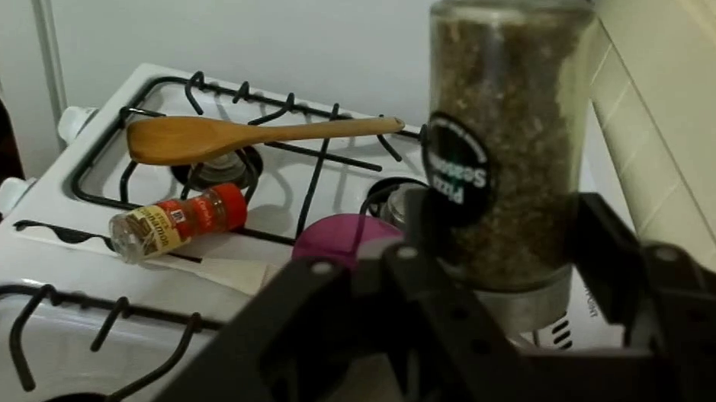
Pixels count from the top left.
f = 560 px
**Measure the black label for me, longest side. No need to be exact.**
29 mm

